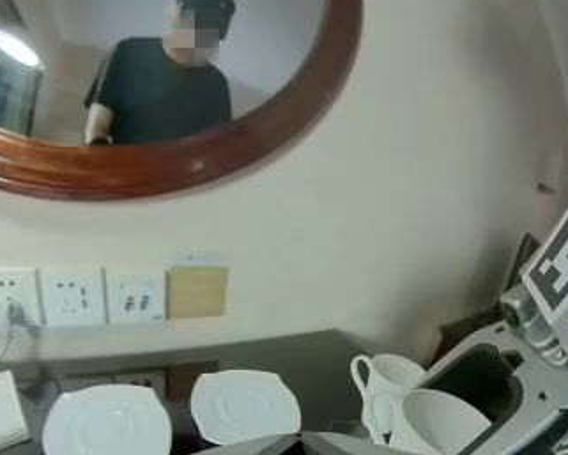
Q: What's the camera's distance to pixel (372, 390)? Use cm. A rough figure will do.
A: roughly 29cm
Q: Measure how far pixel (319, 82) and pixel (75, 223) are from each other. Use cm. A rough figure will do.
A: roughly 45cm
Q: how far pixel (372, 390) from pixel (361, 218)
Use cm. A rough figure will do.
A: roughly 40cm
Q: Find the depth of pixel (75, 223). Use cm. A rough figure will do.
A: roughly 33cm
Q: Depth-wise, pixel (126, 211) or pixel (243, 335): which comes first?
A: pixel (126, 211)
